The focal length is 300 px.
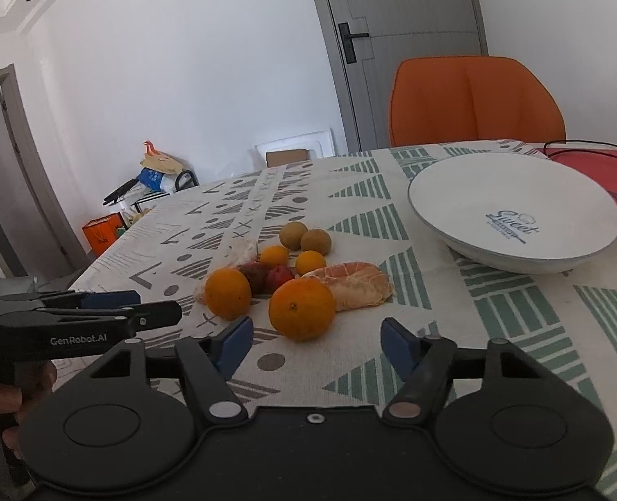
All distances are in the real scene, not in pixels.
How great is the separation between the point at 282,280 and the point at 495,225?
19.4 cm

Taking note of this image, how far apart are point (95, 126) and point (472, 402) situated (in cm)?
250.8

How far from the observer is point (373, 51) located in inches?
52.04

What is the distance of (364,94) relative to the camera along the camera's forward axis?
1.466 meters

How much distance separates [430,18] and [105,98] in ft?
6.901

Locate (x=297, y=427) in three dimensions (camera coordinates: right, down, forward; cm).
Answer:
(-0.2, 3.4, 5.2)

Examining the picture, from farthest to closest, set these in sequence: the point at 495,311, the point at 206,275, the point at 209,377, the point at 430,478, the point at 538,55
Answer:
the point at 538,55 → the point at 206,275 → the point at 495,311 → the point at 209,377 → the point at 430,478

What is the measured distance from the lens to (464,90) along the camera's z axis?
618 mm

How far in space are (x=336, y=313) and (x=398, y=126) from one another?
54.6 cm

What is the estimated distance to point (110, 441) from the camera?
0.131 ft

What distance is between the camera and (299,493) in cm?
3.6

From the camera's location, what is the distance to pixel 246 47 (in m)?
1.390

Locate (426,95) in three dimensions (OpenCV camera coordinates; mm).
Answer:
(276, -365, 615)

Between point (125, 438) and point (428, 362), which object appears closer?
point (125, 438)

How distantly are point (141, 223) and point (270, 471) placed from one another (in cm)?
53.5

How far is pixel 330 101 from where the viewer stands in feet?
4.989

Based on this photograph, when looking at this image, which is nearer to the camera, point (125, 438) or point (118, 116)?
point (125, 438)

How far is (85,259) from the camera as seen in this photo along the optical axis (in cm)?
224.2

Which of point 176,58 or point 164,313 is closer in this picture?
point 164,313

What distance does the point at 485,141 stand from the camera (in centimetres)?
43.1

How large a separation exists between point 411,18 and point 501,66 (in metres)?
0.948

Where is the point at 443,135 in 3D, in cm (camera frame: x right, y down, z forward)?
(31.7, -27.2, 63.7)

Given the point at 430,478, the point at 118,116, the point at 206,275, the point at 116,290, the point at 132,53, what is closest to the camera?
the point at 430,478
